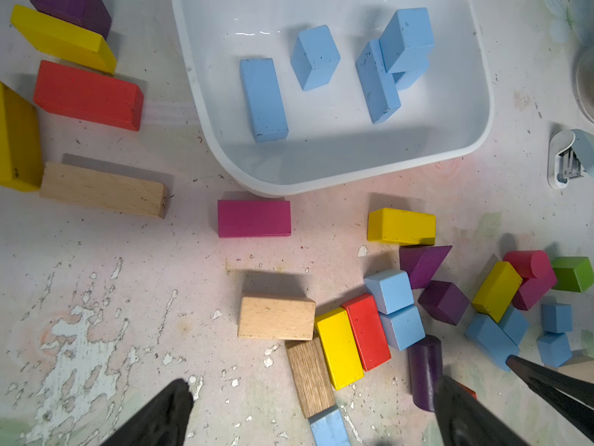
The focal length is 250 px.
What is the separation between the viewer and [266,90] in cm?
22.1

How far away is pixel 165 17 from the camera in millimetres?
225

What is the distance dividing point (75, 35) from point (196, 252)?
160mm

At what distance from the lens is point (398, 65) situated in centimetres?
22.5

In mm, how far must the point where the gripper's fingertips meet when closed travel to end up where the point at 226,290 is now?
135

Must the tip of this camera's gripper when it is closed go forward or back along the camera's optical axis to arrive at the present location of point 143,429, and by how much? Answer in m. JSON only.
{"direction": "back", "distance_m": 0.024}

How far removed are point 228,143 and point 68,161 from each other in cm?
11.6

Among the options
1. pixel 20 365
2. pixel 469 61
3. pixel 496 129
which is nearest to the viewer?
pixel 20 365

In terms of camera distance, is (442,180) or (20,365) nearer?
(20,365)

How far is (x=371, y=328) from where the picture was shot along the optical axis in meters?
0.221

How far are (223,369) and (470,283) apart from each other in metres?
0.272

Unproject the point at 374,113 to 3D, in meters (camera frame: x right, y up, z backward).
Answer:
(0.078, 0.101, -0.251)

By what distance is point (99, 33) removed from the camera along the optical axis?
20.6 centimetres

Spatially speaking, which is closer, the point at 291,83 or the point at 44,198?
the point at 44,198

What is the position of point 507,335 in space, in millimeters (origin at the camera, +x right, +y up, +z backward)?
(235, -117, -258)

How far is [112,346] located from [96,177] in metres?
0.117

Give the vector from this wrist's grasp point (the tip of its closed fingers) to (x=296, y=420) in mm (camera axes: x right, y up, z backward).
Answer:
(-6, -108, -121)

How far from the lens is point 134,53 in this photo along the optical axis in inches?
8.52

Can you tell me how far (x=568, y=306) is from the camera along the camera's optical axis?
28.4 cm

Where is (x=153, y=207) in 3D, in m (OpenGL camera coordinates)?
(-0.108, 0.010, -0.196)

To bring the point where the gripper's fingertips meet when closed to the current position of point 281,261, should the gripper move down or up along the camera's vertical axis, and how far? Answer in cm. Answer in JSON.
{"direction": "up", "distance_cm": 2.3}

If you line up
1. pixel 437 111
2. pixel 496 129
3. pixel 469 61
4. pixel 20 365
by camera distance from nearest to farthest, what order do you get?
pixel 20 365 < pixel 469 61 < pixel 437 111 < pixel 496 129

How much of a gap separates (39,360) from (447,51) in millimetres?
413

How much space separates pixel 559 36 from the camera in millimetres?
340

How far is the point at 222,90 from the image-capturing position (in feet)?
0.734

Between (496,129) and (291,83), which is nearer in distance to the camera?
(291,83)

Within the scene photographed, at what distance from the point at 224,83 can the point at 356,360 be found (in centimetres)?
25.5
